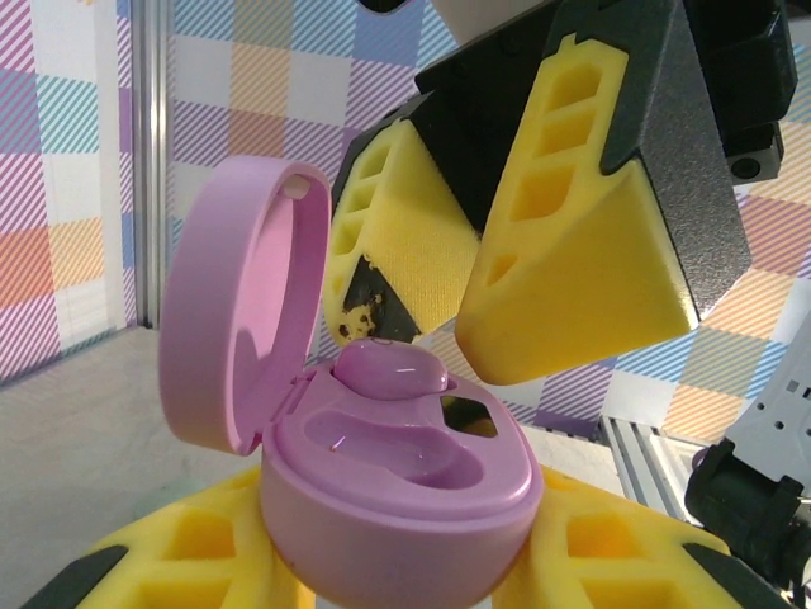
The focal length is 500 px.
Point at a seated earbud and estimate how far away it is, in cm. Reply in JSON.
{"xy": [378, 368], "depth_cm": 8.6}
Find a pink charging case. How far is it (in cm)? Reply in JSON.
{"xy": [393, 508], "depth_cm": 5.2}
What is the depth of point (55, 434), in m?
0.504
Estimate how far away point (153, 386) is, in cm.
61.6
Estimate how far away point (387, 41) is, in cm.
64.9
